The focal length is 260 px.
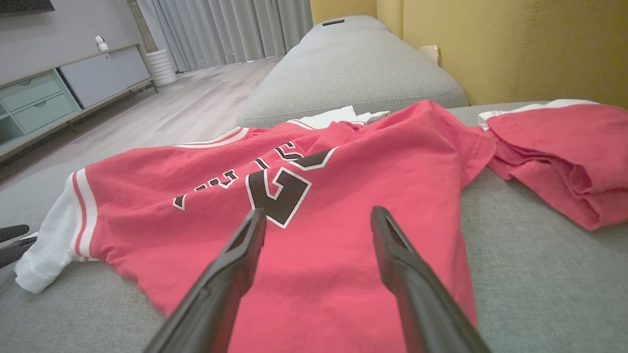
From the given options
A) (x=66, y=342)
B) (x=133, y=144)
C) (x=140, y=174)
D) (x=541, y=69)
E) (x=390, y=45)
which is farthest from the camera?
(x=133, y=144)

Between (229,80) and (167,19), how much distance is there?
1.63m

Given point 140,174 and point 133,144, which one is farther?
point 133,144

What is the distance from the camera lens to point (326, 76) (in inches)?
27.31

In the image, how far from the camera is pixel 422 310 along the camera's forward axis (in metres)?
0.06

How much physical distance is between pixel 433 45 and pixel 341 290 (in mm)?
923

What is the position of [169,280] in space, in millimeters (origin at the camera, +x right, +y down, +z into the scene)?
(-103, 74, 179)

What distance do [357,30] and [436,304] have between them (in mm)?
1542

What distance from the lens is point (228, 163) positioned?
29.3 centimetres

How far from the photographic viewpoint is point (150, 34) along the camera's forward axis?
295.8cm

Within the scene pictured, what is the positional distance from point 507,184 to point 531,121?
2.81 inches

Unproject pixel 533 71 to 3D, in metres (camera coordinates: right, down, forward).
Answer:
(0.393, -0.188, 0.464)

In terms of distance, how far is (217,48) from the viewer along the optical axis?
359.9 cm

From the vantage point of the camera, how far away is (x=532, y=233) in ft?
0.58

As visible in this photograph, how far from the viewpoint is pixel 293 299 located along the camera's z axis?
160 millimetres

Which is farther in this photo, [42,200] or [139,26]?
[139,26]

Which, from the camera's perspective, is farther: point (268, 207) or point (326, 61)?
point (326, 61)

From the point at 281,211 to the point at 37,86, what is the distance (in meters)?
2.45

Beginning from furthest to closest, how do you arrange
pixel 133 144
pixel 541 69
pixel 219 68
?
pixel 219 68 > pixel 133 144 > pixel 541 69

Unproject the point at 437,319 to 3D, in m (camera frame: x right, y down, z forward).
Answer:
(0.030, 0.034, 0.059)

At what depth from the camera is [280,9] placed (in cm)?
330.0

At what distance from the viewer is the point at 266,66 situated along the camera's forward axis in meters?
3.07

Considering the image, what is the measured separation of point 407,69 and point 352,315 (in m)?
0.69
